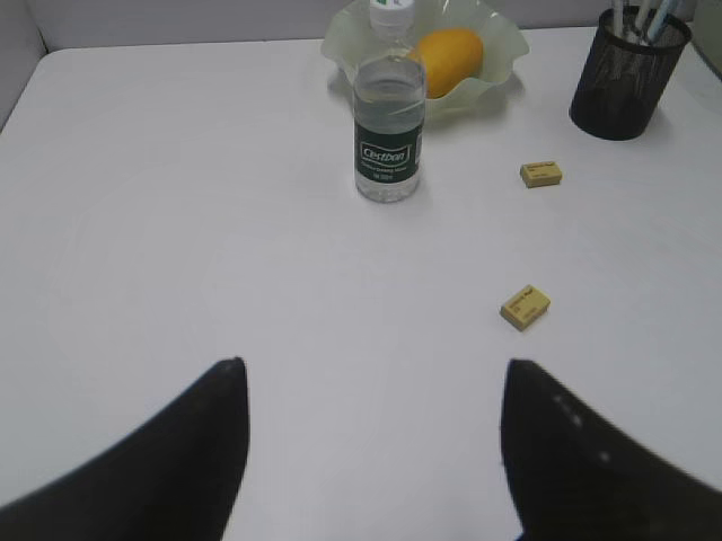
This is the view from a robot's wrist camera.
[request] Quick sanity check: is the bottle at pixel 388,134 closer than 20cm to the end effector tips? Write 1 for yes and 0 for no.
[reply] 0
